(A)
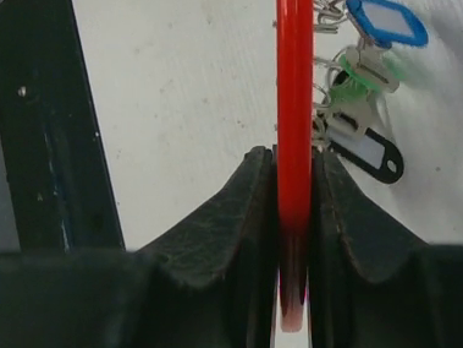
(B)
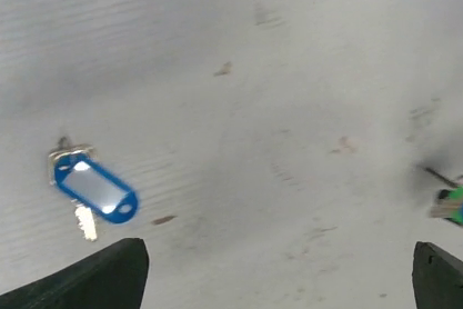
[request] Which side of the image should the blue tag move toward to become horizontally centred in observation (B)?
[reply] right
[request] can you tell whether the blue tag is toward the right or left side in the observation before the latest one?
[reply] right
